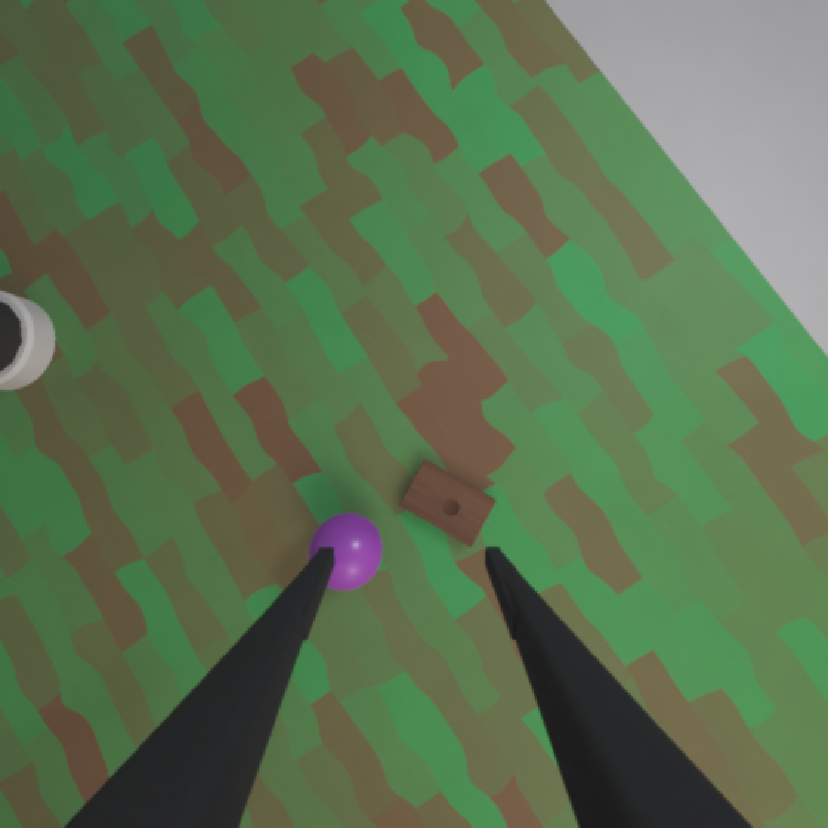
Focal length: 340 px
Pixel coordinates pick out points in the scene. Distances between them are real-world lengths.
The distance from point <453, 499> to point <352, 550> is 9.2 centimetres.
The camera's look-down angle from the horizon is 86°.
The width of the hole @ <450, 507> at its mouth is 1.4 centimetres.
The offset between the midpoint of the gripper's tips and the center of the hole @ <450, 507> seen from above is 2.7 centimetres.
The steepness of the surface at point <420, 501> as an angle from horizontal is 0°.
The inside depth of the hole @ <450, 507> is 0.4 centimetres.
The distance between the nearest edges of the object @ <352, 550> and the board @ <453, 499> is 2.6 centimetres.
